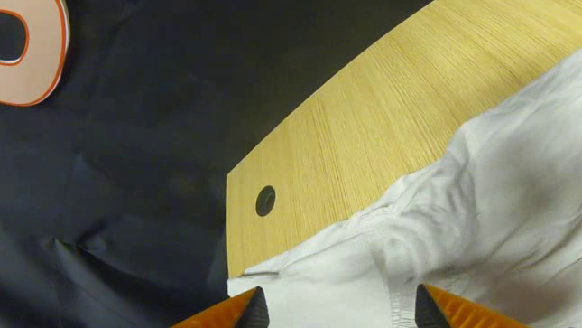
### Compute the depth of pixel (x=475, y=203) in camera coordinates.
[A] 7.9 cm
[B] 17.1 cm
B

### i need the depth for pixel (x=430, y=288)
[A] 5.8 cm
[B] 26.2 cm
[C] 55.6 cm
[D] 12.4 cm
D

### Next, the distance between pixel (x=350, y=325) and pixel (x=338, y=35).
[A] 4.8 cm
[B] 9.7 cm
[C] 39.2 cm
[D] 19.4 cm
C

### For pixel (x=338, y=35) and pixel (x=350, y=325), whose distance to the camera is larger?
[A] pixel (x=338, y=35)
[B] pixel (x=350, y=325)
A

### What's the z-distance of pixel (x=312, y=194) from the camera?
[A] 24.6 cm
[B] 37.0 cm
B

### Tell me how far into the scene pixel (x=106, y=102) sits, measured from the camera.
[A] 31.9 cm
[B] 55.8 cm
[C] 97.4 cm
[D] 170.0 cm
A

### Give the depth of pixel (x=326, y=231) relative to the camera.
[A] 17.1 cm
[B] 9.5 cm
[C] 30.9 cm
C

